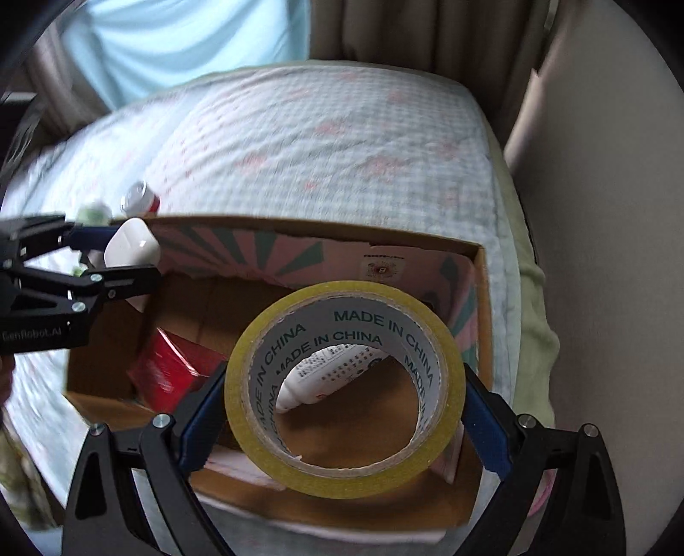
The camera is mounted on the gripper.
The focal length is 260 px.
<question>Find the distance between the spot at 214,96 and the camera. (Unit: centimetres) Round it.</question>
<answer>It's about 39 centimetres away.</answer>
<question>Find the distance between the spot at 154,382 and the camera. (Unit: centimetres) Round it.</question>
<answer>It's about 12 centimetres away.</answer>
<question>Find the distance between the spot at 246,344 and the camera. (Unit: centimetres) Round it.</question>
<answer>It's about 10 centimetres away.</answer>
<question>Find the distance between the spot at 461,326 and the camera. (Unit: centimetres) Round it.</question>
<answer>It's about 15 centimetres away.</answer>
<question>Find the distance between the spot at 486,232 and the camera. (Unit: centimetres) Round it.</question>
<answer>It's about 25 centimetres away.</answer>
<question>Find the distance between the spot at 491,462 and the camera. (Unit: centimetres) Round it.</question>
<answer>It's about 6 centimetres away.</answer>
